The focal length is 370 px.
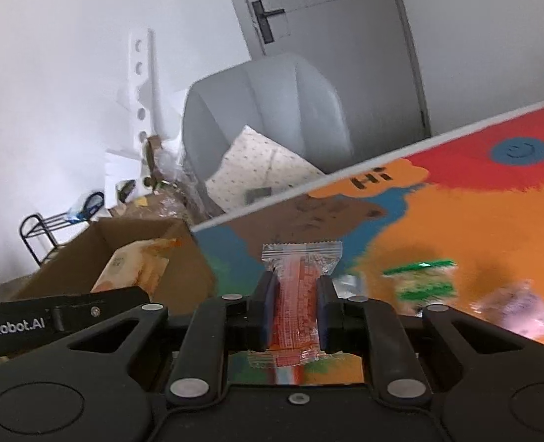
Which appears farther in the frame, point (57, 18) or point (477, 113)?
point (57, 18)

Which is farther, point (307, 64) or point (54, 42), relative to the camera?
point (54, 42)

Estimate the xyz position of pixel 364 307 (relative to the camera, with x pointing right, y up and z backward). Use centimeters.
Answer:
(2.4, -2.3, -9.5)

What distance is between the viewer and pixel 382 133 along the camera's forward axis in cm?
197.5

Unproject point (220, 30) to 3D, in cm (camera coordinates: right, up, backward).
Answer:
(-26.7, 92.9, -165.1)

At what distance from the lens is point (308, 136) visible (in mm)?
1051

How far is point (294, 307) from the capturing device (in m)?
0.125

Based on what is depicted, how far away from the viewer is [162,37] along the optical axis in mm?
1631

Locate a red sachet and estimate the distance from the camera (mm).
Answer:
[299,292], 129 mm

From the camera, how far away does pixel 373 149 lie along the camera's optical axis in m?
2.017

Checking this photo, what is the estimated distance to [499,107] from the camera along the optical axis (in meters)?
1.210

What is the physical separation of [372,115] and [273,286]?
197.4 centimetres

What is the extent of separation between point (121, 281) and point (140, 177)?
172.5 centimetres

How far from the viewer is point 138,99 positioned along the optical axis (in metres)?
1.689

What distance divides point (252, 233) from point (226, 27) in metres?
1.528

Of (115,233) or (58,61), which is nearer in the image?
(115,233)

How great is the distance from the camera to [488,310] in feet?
0.756

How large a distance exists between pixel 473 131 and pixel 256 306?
1.804 feet
